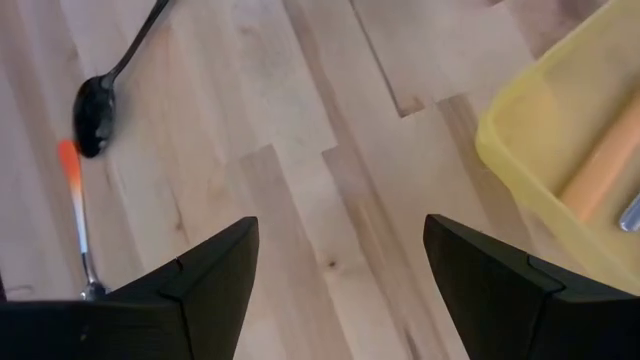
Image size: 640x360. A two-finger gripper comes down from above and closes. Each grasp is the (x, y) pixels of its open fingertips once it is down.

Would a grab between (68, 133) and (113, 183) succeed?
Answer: No

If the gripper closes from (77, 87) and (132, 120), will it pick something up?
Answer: Yes

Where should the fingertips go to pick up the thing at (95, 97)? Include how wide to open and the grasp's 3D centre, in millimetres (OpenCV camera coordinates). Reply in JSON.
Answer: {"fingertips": [[69, 88], [136, 130]], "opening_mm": 77, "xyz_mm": [-176, -56, 262]}

